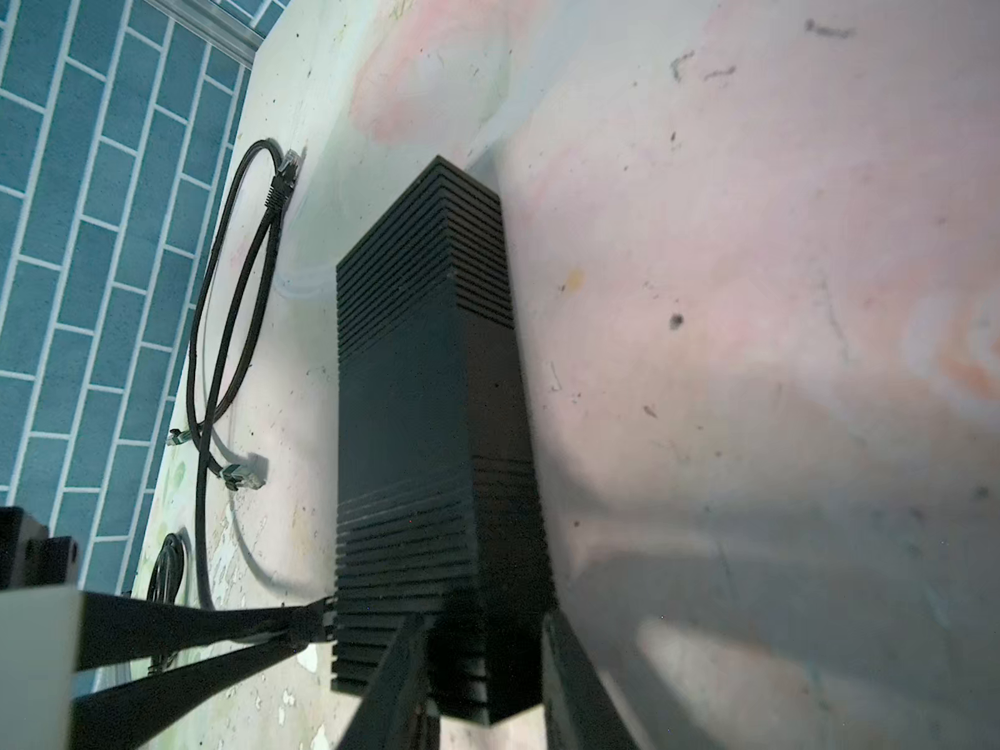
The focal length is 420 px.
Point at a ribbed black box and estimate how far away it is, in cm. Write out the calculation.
Pixel: (440, 545)
Edge pixels: (442, 712), (447, 162)
Span in pixels = √((447 − 442)² + (712 − 162)²) = 550 px
Actual span ≈ 13.7 cm
Distance = focal length × actual span ÷ span in pixels = 420 × 13.7 ÷ 550 = 10.5 cm
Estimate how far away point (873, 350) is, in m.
0.072
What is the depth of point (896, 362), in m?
0.070
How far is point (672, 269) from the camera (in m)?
0.100
